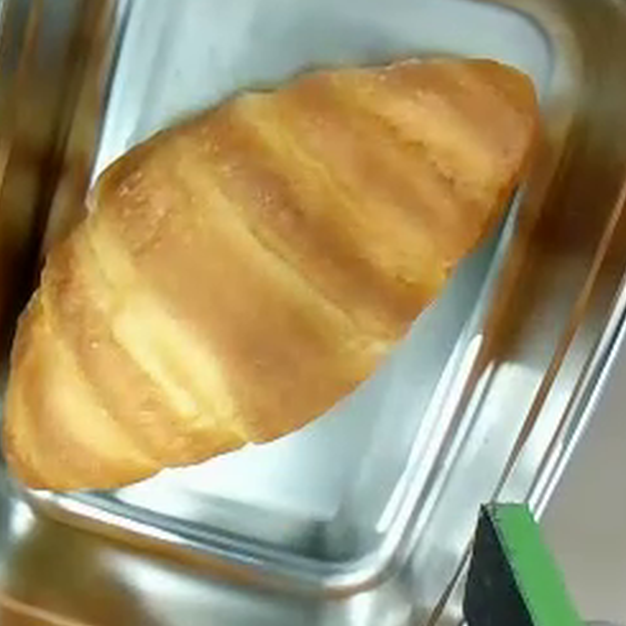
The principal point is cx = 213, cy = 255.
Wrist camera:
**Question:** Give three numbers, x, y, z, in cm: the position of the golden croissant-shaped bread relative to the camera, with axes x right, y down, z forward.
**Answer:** [0.7, 0.1, 17.4]

